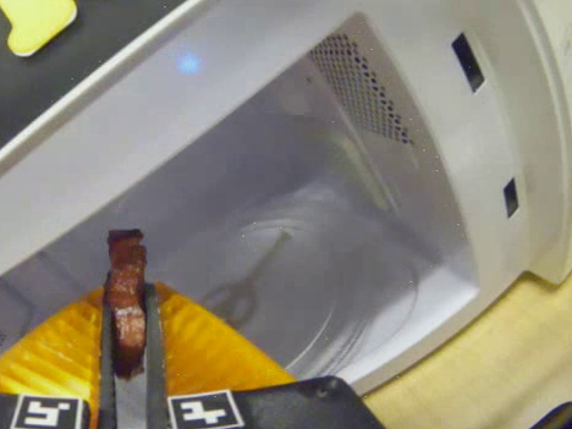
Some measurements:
Quick one: depth of the surface at (377, 43)? Round it.
11 cm
How far does the surface at (42, 353) lie from the point of view of this shot? Round it.
8 cm
How far does the camera sit from the surface at (54, 25)? Round it.
38 cm
Quick one: how much further out is the surface at (138, 28) than the surface at (75, 104)? Round it.
33 cm
Hey, which is nearer the camera, the surface at (99, 400) or the surface at (48, 82)?
the surface at (99, 400)
Please compute the straight-line distance between the surface at (75, 104) and the surface at (138, 28). Round it.
43 cm
